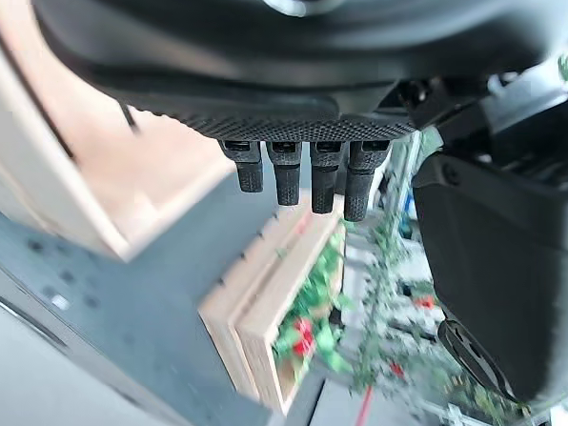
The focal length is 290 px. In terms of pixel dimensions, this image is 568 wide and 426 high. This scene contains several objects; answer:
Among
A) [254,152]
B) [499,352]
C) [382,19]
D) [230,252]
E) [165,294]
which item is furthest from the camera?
[230,252]

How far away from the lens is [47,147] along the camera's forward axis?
5.69 inches

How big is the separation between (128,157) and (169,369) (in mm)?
331

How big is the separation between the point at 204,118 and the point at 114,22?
0.026 meters

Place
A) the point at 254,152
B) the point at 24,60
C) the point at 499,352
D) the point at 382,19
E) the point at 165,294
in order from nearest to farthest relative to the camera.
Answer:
1. the point at 382,19
2. the point at 499,352
3. the point at 254,152
4. the point at 24,60
5. the point at 165,294

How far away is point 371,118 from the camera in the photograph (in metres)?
0.075

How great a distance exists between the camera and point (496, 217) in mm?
60

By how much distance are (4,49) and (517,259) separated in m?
0.295

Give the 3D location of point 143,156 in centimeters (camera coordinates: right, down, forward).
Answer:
(-11.6, -4.7, 25.5)

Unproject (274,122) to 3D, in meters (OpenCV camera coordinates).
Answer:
(-0.002, -0.024, 0.078)

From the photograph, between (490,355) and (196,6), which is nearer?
(196,6)

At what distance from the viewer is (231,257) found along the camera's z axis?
1.688 ft

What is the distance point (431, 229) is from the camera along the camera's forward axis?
0.265 feet

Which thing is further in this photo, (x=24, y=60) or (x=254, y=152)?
(x=24, y=60)

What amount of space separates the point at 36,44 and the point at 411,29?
267 millimetres

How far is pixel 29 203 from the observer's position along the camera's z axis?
0.189 meters

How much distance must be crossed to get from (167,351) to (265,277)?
18.0cm

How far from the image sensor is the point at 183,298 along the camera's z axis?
1.399 feet

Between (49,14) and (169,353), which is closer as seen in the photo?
(49,14)

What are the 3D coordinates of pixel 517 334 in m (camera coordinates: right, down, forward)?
(0.056, 0.029, 0.066)

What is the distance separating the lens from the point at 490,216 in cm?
6.1

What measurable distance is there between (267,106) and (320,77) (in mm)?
13

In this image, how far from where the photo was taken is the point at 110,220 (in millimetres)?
179
